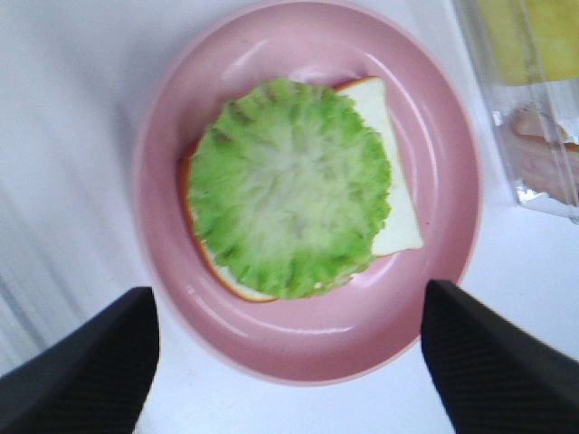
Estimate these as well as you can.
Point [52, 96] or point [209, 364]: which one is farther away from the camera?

Point [209, 364]

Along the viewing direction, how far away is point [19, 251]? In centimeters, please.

Roughly 21.2 cm

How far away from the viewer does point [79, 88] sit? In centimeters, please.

Roughly 21.7 cm

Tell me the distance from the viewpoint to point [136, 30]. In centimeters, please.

Roughly 22.5 cm

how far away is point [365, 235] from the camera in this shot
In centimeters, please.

Roughly 25.3 cm

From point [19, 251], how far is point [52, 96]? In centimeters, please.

Roughly 7.5 cm

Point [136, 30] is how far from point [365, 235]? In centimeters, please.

Roughly 16.2 cm

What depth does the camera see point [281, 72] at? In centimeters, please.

Roughly 25.1 cm

